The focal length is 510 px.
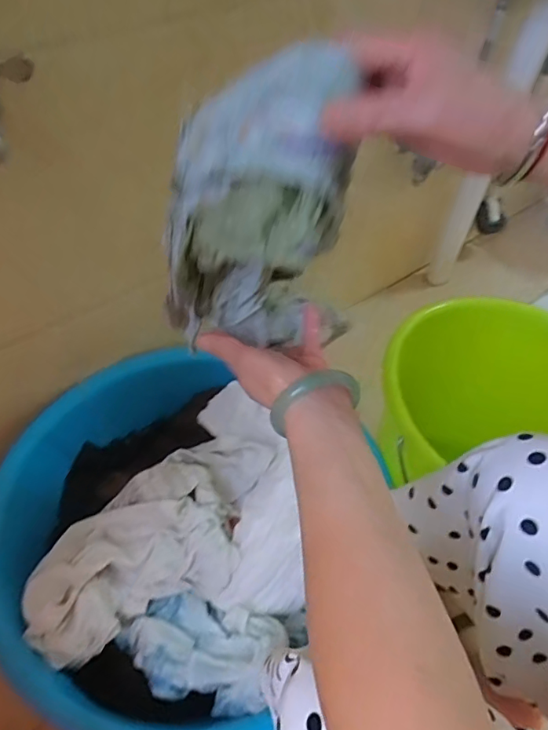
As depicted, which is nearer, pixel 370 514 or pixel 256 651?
pixel 370 514

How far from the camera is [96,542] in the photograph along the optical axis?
0.60 metres

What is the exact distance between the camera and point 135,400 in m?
0.75

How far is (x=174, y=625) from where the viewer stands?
577mm

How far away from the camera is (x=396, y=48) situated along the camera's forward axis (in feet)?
0.92

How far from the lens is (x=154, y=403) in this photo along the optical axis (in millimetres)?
786

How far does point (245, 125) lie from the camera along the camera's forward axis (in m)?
0.29

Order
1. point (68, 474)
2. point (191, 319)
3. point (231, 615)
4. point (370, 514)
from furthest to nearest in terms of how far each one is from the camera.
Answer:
point (68, 474), point (231, 615), point (191, 319), point (370, 514)

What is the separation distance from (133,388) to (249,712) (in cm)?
42.3

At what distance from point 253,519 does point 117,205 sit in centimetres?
40.4

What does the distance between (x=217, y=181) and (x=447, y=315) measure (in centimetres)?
50.3

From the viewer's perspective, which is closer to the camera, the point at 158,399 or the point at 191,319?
the point at 191,319

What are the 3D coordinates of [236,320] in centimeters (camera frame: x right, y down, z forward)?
(-3.2, -3.8, 43.4)

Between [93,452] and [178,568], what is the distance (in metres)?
0.24

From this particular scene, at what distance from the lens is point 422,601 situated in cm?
26.0

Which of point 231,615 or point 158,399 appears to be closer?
point 231,615

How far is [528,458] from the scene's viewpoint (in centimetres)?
36.1

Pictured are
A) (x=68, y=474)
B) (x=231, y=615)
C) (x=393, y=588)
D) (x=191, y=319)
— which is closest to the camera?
(x=393, y=588)

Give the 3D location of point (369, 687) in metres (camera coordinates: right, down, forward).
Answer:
(0.040, 0.135, 0.215)

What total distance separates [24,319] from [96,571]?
0.30 meters

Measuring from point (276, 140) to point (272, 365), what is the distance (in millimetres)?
149

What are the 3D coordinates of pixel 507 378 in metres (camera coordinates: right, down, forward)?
(0.340, 0.020, 0.744)

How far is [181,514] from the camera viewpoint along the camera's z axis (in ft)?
2.03
